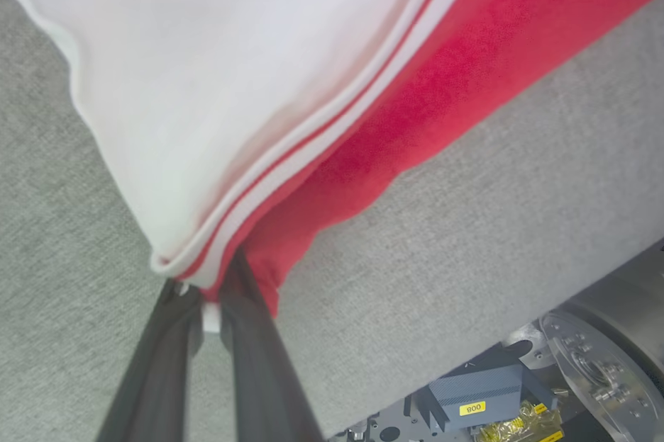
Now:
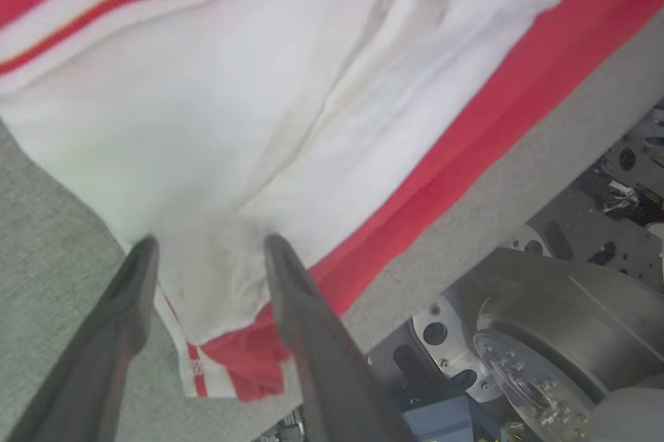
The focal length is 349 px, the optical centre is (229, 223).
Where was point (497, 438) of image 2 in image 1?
[544, 403]
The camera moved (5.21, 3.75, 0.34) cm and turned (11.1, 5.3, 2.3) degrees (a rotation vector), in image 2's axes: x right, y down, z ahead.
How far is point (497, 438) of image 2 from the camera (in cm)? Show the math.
Match in image 1: (544, 403)
Lens distortion: too large to triangulate
Estimated depth ≈ 46.0 cm
